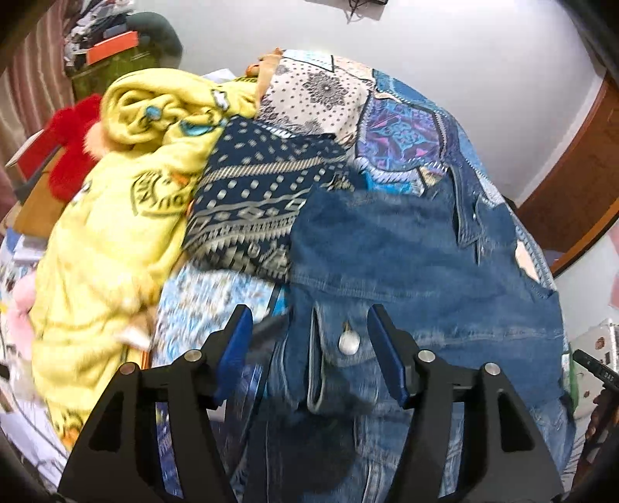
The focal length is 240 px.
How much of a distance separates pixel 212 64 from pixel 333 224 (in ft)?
4.783

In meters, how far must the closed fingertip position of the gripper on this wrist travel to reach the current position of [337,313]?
0.073

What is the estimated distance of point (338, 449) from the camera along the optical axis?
0.133m

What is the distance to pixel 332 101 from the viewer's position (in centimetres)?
43.7

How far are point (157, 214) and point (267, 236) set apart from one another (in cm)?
12.7

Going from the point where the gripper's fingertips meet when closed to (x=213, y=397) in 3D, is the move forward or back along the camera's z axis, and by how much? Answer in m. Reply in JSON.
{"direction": "back", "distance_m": 0.072}

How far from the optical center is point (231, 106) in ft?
1.046

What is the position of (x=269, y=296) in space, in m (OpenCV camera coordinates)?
(-0.042, 0.048, 0.236)

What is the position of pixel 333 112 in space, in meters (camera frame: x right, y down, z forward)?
(0.049, -0.287, 0.441)

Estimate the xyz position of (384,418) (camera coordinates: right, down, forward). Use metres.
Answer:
(0.060, 0.137, 0.149)

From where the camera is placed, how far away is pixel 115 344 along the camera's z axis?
0.162m

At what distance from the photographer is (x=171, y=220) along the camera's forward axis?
0.739ft

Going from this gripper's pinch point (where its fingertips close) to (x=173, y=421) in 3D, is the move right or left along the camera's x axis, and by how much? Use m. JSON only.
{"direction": "left", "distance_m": 0.037}

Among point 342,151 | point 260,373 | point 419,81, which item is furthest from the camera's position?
point 419,81

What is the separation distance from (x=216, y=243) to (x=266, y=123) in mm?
291

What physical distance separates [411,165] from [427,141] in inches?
4.61

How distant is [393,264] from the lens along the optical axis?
0.234m

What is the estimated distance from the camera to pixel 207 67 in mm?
1018

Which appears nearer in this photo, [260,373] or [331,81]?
[260,373]

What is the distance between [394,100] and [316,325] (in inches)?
22.81

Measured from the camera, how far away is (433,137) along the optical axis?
0.446 metres

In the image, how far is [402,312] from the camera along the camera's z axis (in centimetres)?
20.2

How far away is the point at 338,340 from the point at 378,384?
2.05 inches

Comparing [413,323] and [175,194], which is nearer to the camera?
[413,323]

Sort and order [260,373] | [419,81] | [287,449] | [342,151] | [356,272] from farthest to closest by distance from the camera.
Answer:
1. [419,81]
2. [342,151]
3. [356,272]
4. [260,373]
5. [287,449]

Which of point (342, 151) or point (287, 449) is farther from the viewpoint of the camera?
point (342, 151)

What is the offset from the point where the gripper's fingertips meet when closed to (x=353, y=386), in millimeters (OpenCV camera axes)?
(35, 74, 32)
